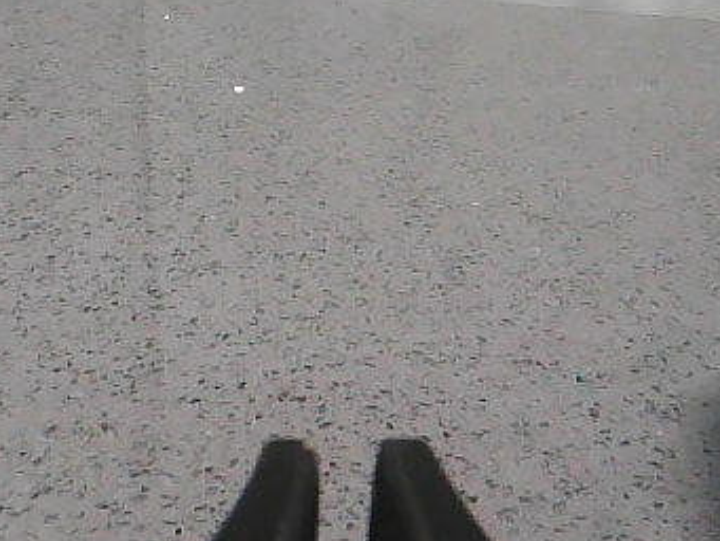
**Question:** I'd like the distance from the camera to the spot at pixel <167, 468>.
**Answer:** 233 mm

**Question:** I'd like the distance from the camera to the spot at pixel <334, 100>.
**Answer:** 449 mm

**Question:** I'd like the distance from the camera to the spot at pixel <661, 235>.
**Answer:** 359 mm

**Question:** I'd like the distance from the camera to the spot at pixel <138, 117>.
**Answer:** 412 mm

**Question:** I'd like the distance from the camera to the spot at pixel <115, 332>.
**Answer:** 278 mm

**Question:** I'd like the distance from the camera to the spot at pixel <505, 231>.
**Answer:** 352 mm

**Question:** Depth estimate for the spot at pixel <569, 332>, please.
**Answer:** 299 mm

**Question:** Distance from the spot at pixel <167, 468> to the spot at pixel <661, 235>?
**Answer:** 201 mm

